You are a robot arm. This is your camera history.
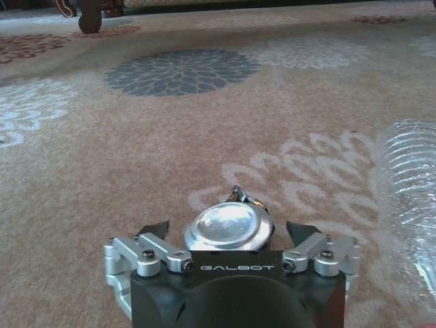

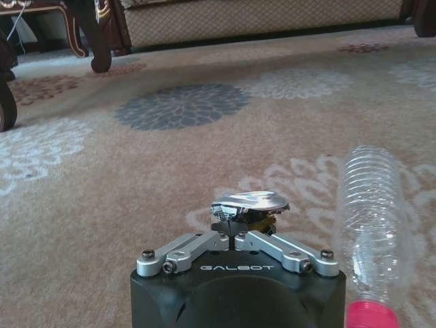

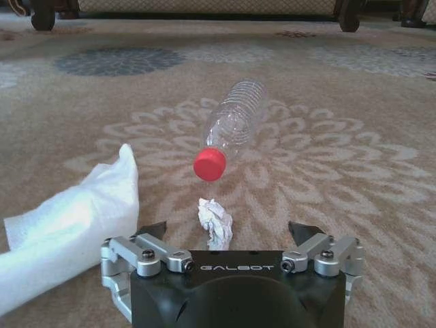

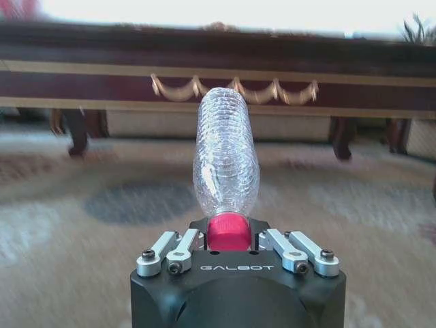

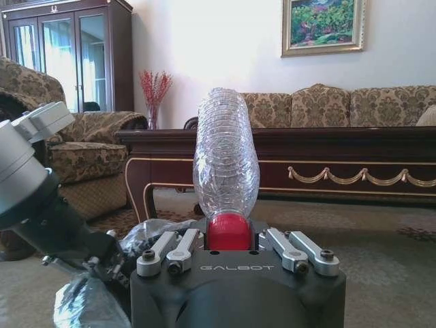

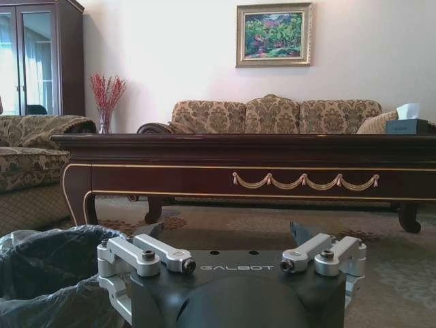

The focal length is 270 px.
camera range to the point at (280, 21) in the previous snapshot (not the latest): 277.0 centimetres.
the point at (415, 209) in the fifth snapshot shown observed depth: 178.7 centimetres.
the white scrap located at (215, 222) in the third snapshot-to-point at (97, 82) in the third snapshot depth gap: 36.4 centimetres.
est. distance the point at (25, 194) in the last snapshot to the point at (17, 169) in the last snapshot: 18.0 centimetres.
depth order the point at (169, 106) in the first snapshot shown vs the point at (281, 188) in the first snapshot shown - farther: The point at (169, 106) in the first snapshot shown.
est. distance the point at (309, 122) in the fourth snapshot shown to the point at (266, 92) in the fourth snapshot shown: 134.7 centimetres.
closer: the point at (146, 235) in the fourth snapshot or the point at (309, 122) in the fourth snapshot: The point at (146, 235) in the fourth snapshot.
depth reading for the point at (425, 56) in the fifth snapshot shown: 246.4 centimetres.
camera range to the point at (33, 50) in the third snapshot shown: 85.7 centimetres.
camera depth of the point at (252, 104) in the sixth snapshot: 265.6 centimetres.
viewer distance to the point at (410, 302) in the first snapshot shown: 18.1 centimetres.
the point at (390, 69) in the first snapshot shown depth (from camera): 55.9 centimetres.
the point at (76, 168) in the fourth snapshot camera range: 121.2 centimetres.
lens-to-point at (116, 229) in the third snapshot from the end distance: 69.1 centimetres.
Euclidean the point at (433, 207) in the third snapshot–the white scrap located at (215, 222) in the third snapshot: 22.6 centimetres.
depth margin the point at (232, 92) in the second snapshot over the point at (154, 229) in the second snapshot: 44.5 centimetres.
